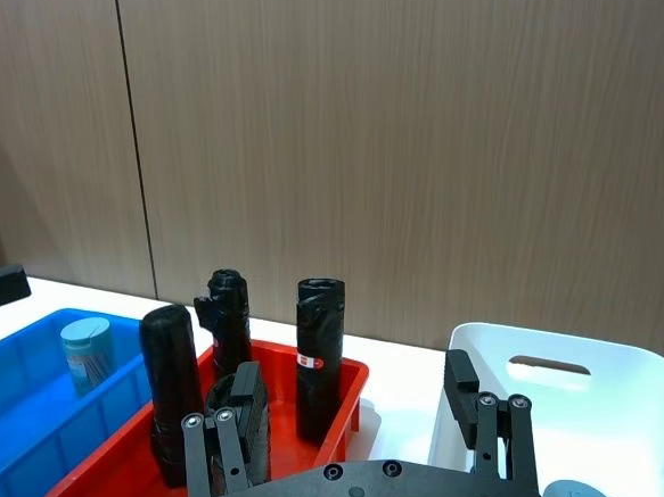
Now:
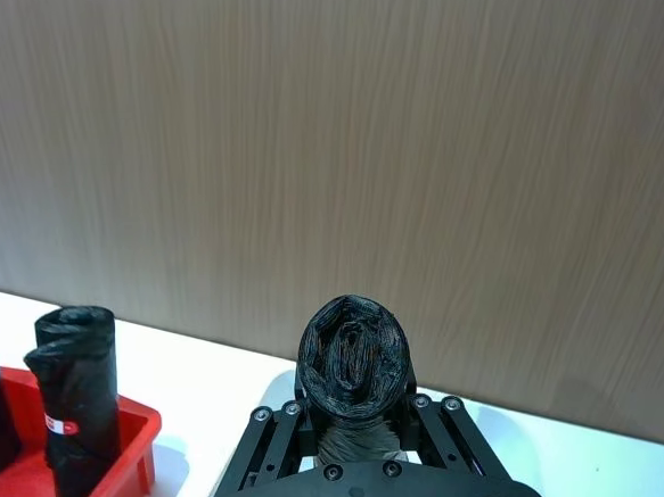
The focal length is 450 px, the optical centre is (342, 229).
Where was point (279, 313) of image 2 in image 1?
[426, 306]
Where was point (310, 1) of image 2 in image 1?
[456, 64]
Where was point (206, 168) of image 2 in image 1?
[371, 191]
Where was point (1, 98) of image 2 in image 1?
[217, 152]
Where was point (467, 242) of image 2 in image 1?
[585, 231]
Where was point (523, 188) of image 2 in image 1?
[628, 183]
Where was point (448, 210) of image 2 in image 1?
[567, 207]
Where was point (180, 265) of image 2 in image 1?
[344, 272]
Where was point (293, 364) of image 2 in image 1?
[437, 352]
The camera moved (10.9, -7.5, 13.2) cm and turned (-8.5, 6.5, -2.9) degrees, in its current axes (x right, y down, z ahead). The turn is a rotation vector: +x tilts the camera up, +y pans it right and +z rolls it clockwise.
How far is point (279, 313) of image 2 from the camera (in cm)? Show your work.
Match in image 1: (426, 306)
Lens distortion: small
With the camera's turn undone = (426, 306) rotated by (8.5, -6.5, 2.9) degrees = (371, 241)
Parallax in x = 371 - 279 = 92 px
Pixels from centre = 371 - 342 = 29 px
Depth = (focal length * move right - pixels from centre * move ahead) / parallax = (450 * 10.9 - 29 * 13.2) / 92 = (4905 - 382.8) / 92 = 4522.2 / 92 = 49.2 cm
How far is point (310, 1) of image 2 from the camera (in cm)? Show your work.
Match in image 1: (456, 64)
Lens distortion: small
With the camera's turn undone = (456, 64) rotated by (8.5, -6.5, 2.9) degrees = (419, -6)
Parallax in x = 419 - 310 = 109 px
Pixels from centre = 419 - 342 = 77 px
Depth = (focal length * move right - pixels from centre * move ahead) / parallax = (450 * 10.9 - 77 * 13.2) / 109 = (4905 - 1016.4) / 109 = 3888.6 / 109 = 35.7 cm
